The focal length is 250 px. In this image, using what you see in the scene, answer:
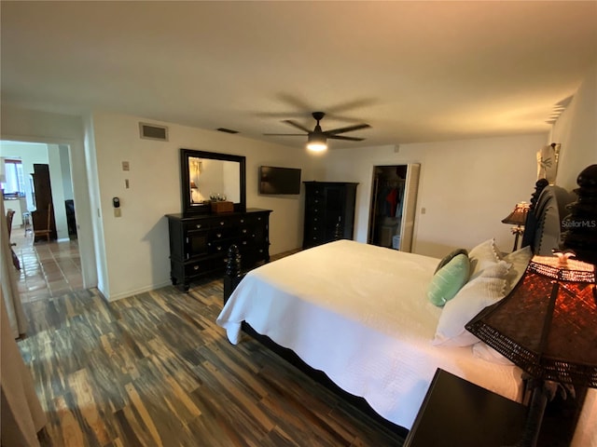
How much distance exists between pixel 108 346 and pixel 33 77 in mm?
2271

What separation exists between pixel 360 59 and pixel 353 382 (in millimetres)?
1957

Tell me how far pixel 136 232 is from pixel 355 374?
3.08 meters

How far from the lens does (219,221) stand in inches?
143

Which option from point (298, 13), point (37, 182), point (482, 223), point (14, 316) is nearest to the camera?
point (298, 13)

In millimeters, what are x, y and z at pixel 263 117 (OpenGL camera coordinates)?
(-401, 1214, -2895)

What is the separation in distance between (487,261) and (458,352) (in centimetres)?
79

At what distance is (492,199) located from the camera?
3.75 meters

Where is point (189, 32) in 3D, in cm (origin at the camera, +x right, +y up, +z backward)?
(-55, 97, -127)

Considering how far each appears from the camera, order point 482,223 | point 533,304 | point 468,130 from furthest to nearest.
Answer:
point 482,223 > point 468,130 > point 533,304

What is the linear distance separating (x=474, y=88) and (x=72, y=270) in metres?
5.71

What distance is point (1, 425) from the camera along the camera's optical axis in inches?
43.2

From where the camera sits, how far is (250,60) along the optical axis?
1.56m

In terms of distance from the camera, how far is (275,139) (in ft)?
14.2

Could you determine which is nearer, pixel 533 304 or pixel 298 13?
pixel 533 304

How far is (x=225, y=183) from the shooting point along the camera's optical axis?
13.2 feet

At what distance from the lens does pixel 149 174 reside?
325cm

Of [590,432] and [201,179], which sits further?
[201,179]

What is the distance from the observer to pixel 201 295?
333 centimetres

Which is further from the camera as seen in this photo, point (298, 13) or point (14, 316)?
point (14, 316)

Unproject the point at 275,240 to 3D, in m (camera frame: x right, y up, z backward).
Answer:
(-0.47, -0.35, -5.15)

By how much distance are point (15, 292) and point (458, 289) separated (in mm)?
3777

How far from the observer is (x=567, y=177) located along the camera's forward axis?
72.7 inches
